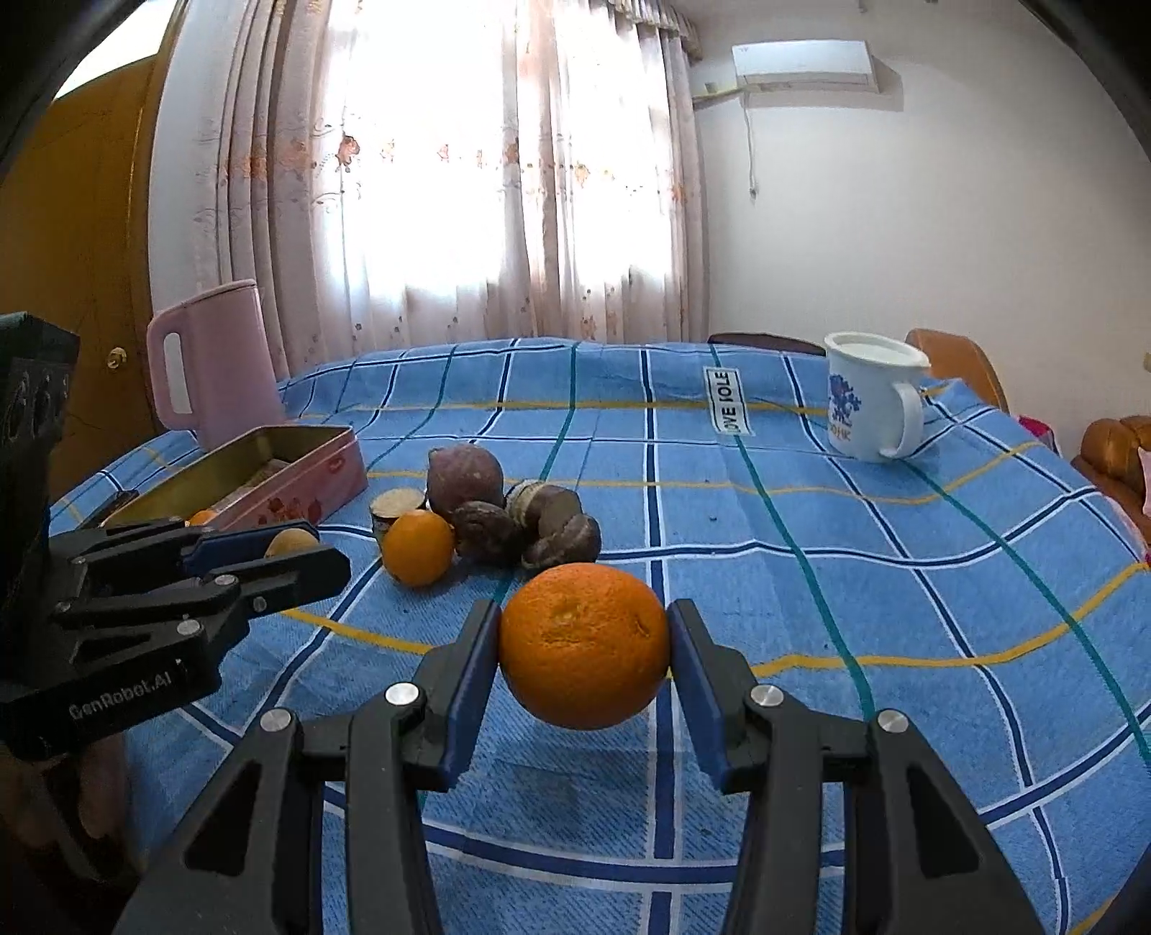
**Could you tell me the width of the large orange at (585, 651) in inches? Format: JSON**
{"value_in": 1.7}

**What's the distance from my viewpoint to the white enamel mug at (877, 375) in inches? Format: JSON**
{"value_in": 11.0}

**Please determine how far apart the large orange at (585, 651) and the white enamel mug at (877, 375) are. (Unit: inches) Format: JSON**
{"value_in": 12.6}

**Where along the depth axis is the large orange at (585, 651), counting from the camera in inches? Format: JSON**
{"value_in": 3.8}

